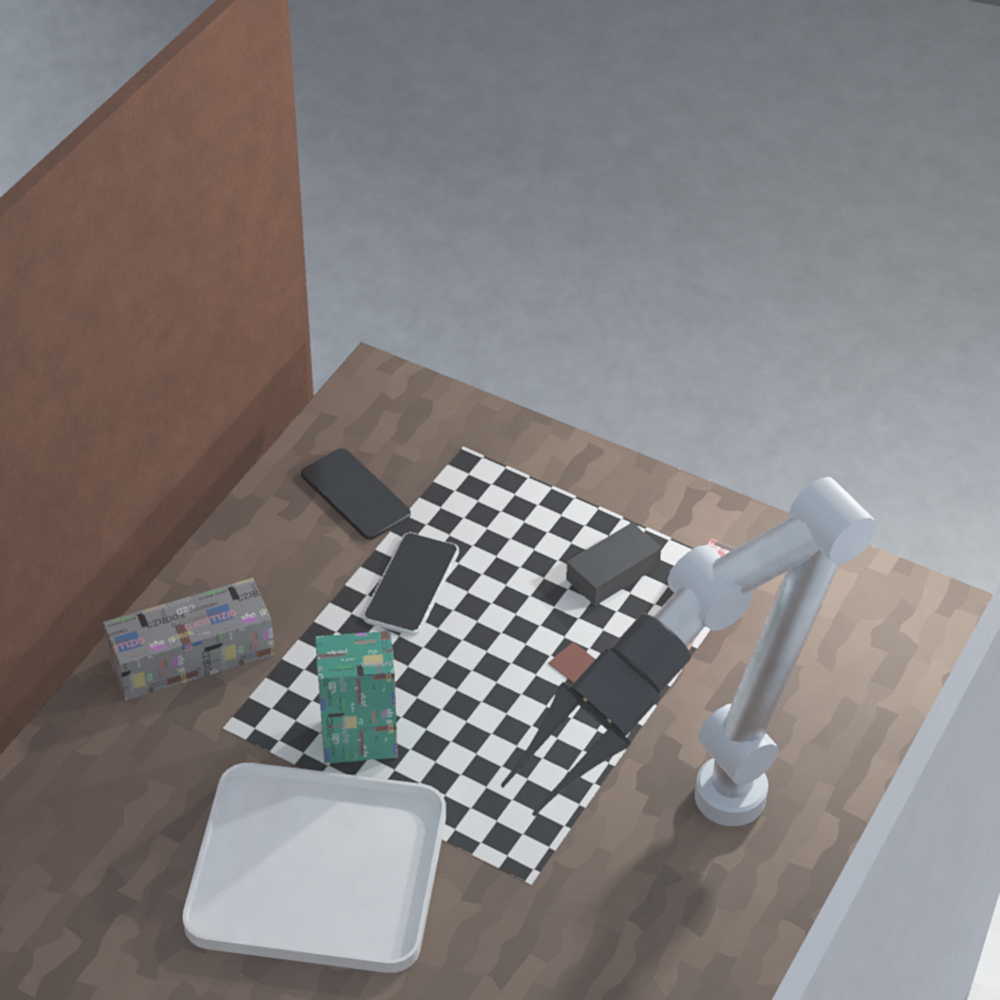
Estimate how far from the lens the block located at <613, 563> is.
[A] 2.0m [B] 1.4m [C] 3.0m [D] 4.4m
C
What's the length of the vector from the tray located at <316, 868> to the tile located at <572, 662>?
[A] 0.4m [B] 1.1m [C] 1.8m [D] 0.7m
A
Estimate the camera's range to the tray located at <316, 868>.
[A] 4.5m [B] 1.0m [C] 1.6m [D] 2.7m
D
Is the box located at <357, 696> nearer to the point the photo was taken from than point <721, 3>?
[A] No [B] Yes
B
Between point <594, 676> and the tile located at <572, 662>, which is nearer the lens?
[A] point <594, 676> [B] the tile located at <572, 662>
A
